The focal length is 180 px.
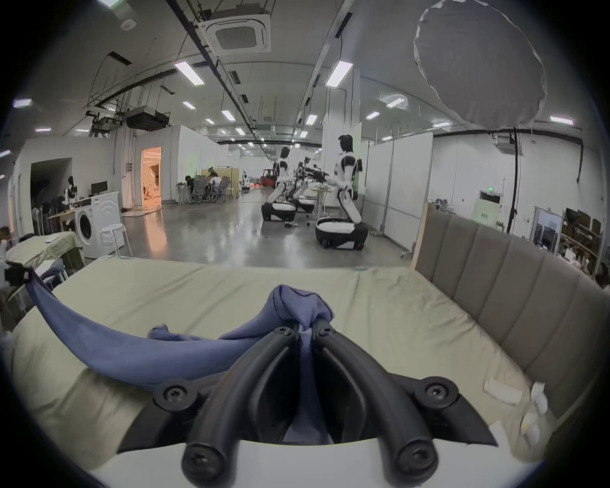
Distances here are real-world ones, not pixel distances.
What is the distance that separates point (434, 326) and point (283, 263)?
1697 mm

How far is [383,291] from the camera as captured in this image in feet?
2.25

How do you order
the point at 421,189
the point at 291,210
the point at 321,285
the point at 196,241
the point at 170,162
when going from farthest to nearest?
the point at 170,162 → the point at 291,210 → the point at 196,241 → the point at 421,189 → the point at 321,285

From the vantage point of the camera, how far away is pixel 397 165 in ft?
8.71

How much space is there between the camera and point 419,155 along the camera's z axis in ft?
6.74

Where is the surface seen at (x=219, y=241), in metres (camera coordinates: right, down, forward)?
(-1.307, -0.038, 2.559)

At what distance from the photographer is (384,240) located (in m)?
3.06

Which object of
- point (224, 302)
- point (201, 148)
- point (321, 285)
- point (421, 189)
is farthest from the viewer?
point (201, 148)

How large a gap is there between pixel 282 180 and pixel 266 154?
450.5 cm

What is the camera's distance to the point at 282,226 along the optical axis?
3.52 metres

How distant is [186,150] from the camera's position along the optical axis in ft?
18.36

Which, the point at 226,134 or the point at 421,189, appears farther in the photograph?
the point at 226,134

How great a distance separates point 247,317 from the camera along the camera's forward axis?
503mm

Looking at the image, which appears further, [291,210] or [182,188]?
[182,188]

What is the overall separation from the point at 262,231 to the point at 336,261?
1.60 m

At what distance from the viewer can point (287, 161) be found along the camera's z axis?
11.315 ft

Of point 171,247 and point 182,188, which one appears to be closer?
point 171,247

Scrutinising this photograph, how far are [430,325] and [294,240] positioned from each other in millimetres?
2422

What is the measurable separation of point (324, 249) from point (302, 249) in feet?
0.99

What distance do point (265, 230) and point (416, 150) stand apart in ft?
9.22

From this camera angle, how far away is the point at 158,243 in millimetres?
2281

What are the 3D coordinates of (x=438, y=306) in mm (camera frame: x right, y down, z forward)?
(532, 248, 564)

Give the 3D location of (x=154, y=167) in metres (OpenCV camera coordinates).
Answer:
(-6.319, -3.203, 5.413)
